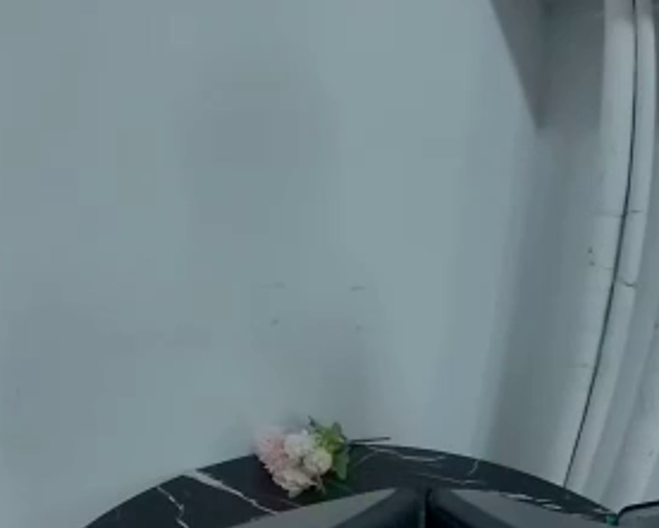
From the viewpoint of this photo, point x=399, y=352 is 77.2 cm away.
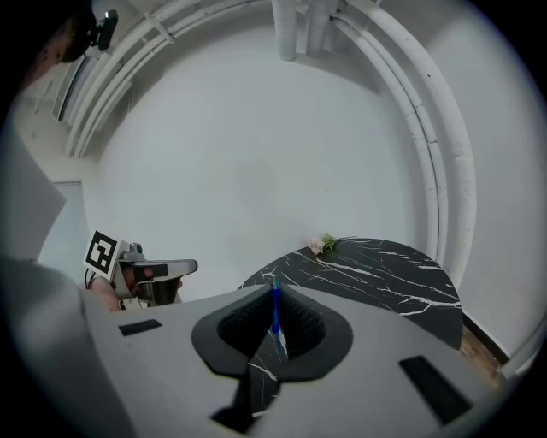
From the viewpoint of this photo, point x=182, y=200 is 81.6 cm away.
